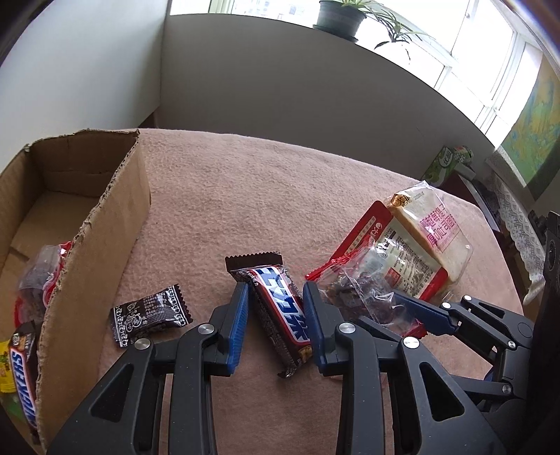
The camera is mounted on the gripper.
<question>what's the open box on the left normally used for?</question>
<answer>A box like that is normally used for storing or carrying things.</answer>
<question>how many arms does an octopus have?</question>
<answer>An octopus has eight arms.</answer>
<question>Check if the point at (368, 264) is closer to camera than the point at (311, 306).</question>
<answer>No.</answer>
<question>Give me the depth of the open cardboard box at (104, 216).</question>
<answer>0.079 m.</answer>
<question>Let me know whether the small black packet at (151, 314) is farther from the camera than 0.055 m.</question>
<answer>Yes.</answer>
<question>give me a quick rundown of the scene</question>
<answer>Black gripper fingers reach over a pinkish-brown surface with several wrapped packets on it. An open cardboard box with some packets inside is on the left. Behind are a grey partition, a potted plant and bright windows.</answer>
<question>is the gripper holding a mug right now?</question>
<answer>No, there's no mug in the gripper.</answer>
